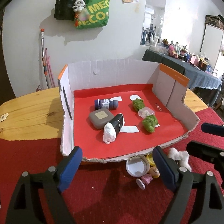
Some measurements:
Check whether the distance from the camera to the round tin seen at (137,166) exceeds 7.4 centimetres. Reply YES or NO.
YES
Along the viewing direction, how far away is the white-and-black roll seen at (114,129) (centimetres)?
around 18.5 centimetres
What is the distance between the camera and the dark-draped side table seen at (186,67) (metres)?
around 0.718 metres
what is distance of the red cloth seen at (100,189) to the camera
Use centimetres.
around 13.1 centimetres
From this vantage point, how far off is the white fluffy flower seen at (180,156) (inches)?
around 6.1 inches
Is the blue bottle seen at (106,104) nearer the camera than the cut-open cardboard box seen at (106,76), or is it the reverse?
the blue bottle
